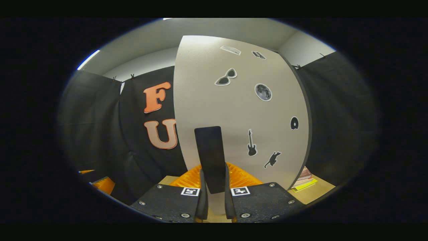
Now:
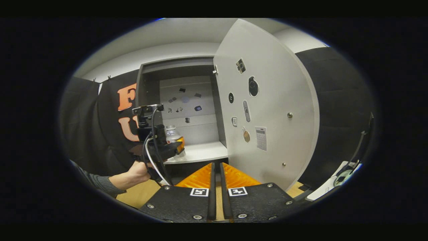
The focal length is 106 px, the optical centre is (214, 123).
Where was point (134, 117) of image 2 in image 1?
[164, 121]
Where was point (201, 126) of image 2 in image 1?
hidden
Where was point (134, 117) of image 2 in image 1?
[165, 122]
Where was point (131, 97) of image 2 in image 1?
[161, 98]
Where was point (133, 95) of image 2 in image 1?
[163, 96]
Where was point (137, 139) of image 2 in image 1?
[166, 147]
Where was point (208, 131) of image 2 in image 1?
hidden
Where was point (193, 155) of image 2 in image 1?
hidden
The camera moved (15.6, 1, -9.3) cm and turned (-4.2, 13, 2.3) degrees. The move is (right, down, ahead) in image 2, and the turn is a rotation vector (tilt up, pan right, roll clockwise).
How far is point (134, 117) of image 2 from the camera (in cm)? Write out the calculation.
In image 1: (165, 122)
Lens distortion: too large to triangulate
Depth ≈ 79.4 cm
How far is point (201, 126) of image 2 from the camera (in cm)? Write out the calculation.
In image 1: hidden, so can't triangulate
Depth ≈ 88.5 cm
